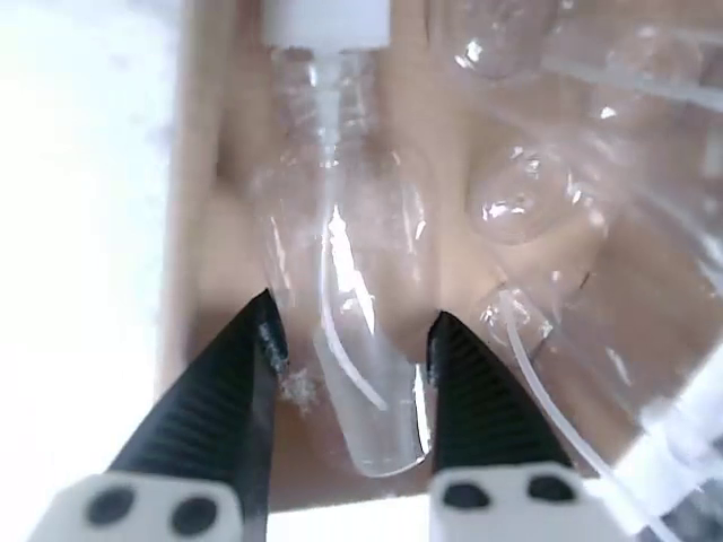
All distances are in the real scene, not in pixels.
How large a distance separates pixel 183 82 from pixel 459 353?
8.9 cm

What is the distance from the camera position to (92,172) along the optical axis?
0.399ft

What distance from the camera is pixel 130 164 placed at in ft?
0.407

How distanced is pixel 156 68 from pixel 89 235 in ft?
0.150

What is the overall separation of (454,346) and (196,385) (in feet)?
0.189

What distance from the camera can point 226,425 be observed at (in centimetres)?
9.2

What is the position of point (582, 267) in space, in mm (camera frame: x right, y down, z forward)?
(80, -2, 194)

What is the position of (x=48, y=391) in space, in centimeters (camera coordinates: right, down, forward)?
(-9.4, 3.5, 14.9)

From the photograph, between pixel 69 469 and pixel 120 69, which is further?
pixel 69 469

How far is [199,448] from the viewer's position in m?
0.086

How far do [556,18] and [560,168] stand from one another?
46 mm

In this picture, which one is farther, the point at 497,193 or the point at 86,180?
the point at 497,193

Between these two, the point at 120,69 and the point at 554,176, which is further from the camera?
the point at 554,176

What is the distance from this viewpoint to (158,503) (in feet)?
0.238

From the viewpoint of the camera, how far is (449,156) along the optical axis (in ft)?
0.491

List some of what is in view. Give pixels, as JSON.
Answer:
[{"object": "thin dip tube", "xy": [348, 340]}]

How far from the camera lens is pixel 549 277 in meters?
0.191

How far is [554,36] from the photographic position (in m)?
0.141
